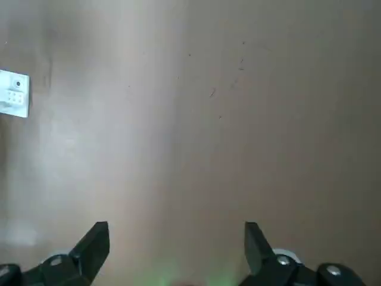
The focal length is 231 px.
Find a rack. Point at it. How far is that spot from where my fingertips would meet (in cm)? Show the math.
Where the fingertips would meet: at (178, 224), depth ≈ 15.6 cm
Rack: at (13, 94), depth ≈ 53.4 cm
Forward = object depth − fingertip depth = 53.4 − 15.6 = 37.8 cm
Right of the fingertips ≈ -40.7 cm
Down from the fingertips ≈ -17.0 cm
Straight-line distance = √(forward² + right² + down²) = √(37.8² + (-40.7)² + (-17.0)²) = 58.1 cm
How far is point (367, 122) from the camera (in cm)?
54.6
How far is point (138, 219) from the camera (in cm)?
61.8
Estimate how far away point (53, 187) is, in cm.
60.0
